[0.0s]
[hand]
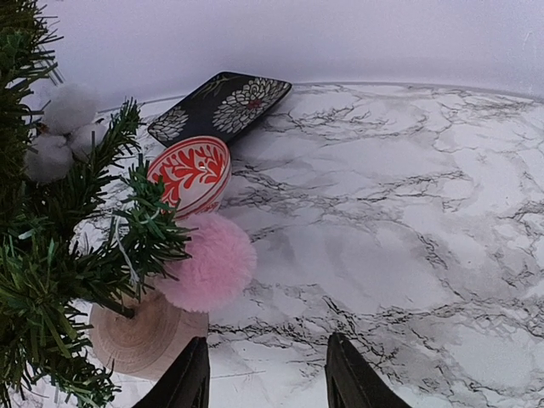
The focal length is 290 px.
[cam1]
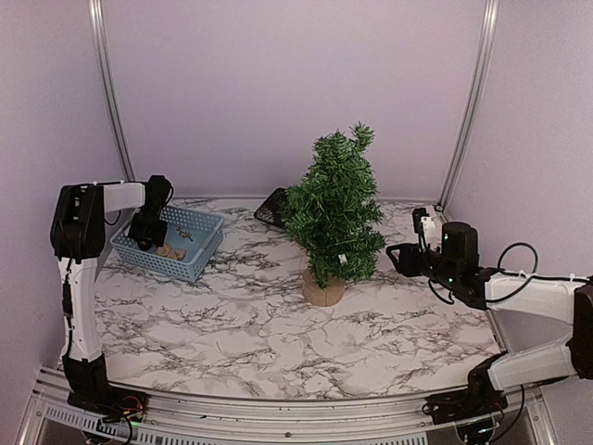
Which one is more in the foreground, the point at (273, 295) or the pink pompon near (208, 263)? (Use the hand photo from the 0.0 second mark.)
The pink pompon near (208, 263) is closest.
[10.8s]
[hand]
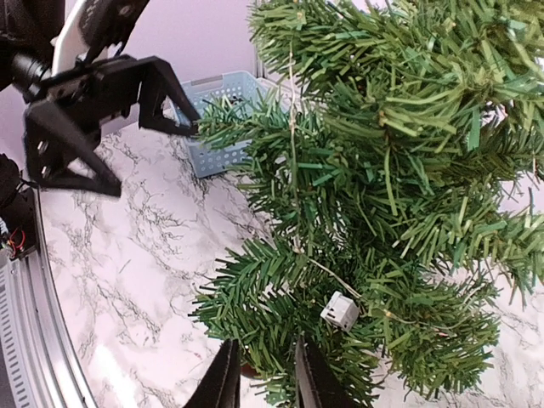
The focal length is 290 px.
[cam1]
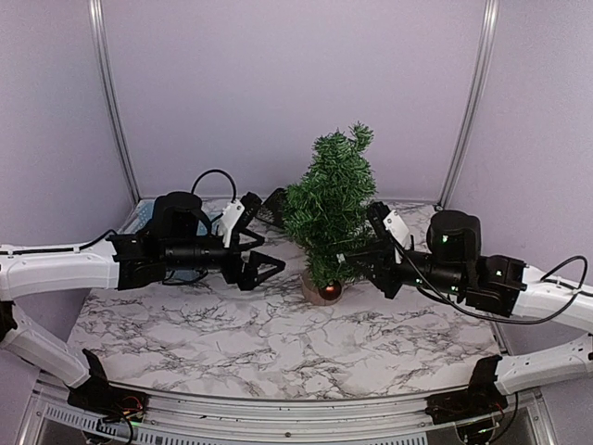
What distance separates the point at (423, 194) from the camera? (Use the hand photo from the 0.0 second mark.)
Maybe 269 mm.
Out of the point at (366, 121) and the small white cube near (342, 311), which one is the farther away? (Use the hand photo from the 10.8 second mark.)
I'd go with the small white cube near (342, 311).
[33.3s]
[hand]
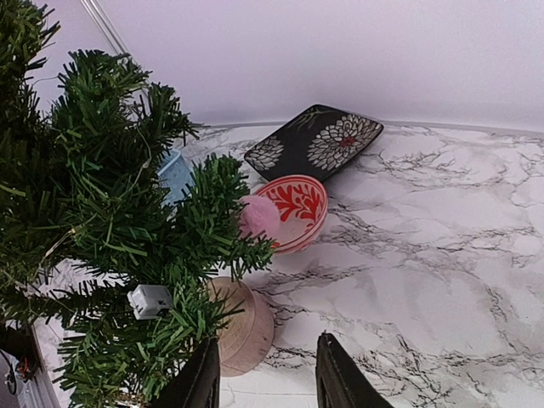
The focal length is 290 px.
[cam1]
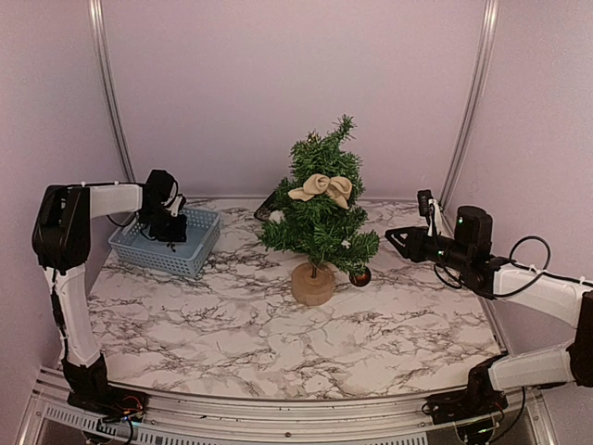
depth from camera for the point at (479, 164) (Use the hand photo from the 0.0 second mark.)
About 266 mm.
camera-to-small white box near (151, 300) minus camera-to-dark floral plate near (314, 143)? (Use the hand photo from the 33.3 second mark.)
Estimated -343 mm.
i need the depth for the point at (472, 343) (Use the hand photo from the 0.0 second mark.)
That's 171 mm.
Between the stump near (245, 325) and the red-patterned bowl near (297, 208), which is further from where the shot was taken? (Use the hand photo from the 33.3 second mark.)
I think the red-patterned bowl.
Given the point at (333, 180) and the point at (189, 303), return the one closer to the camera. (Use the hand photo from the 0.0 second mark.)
The point at (189, 303) is nearer.
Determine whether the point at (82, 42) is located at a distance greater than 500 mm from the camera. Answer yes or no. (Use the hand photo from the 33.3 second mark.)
Yes.
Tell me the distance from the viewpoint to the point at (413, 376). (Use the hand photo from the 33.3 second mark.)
208 mm from the camera.
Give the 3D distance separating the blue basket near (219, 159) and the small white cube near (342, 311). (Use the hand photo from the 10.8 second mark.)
The distance is about 402 mm.
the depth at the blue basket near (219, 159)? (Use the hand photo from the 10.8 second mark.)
Maybe 514 mm.
